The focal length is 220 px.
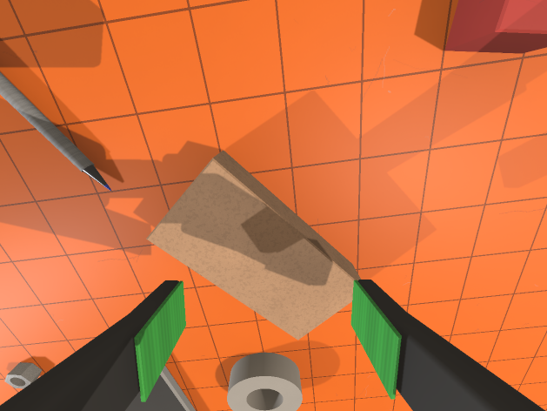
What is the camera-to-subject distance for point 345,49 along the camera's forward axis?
0.109 m

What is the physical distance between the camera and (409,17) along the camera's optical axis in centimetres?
10.5

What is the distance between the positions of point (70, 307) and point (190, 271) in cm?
10.5

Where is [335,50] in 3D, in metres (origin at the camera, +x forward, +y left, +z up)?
(0.109, -0.031, 0.078)

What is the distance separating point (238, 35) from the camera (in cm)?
10.5

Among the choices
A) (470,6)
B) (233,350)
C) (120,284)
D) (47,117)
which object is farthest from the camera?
(233,350)

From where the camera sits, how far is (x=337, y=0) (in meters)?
0.101

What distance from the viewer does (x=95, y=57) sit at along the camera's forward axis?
0.353ft

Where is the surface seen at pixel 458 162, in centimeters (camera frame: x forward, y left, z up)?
(13.2, -11.1, 2.6)

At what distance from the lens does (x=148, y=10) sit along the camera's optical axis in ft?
0.331

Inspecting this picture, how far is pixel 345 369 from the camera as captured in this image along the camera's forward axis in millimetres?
204

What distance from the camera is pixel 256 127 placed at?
12.2 centimetres

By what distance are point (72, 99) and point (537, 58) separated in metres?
0.244

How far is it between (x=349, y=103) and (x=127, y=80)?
118 millimetres

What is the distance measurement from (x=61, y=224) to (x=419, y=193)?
0.770 ft

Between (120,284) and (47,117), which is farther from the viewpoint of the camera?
(120,284)

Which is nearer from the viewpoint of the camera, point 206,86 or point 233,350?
point 206,86
